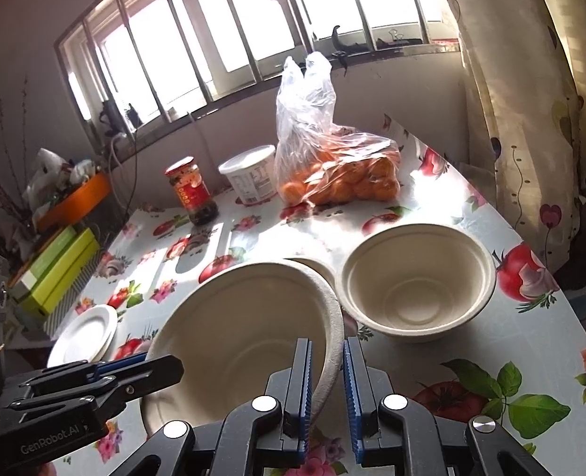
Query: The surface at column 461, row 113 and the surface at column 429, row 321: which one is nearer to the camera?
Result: the surface at column 429, row 321
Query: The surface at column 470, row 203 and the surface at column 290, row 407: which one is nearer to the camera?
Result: the surface at column 290, row 407
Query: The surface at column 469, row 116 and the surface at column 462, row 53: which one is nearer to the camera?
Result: the surface at column 462, row 53
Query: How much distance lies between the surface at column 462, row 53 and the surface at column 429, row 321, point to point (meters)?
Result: approx. 0.60 m
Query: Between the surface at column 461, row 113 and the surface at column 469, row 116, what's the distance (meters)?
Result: approx. 0.04 m
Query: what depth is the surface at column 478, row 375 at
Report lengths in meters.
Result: approx. 0.17 m
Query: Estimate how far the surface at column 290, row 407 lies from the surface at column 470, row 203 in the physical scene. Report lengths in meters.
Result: approx. 0.34 m
